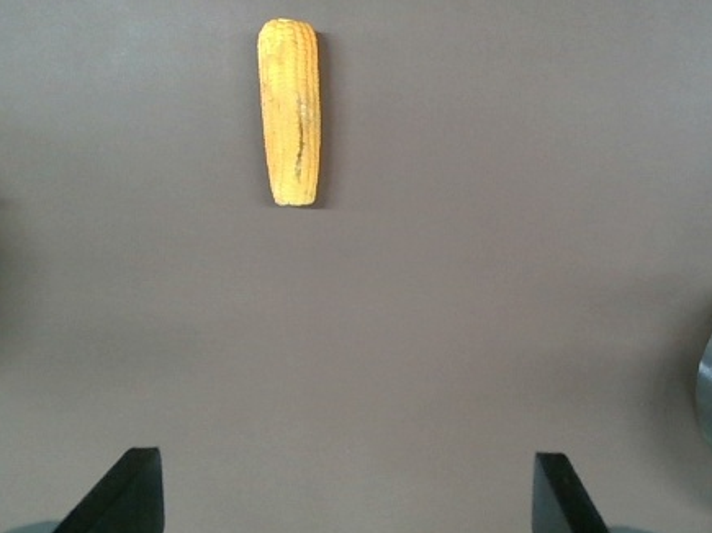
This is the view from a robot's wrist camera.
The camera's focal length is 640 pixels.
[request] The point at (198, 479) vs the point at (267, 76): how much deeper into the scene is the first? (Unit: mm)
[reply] Looks like 146 millimetres.
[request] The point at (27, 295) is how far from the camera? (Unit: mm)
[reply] It's about 634 millimetres away.
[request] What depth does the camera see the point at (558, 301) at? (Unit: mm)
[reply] Looks like 573 millimetres.
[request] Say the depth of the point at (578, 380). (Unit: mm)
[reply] It's about 587 millimetres away.
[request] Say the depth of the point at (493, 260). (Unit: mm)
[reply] The depth is 571 millimetres.
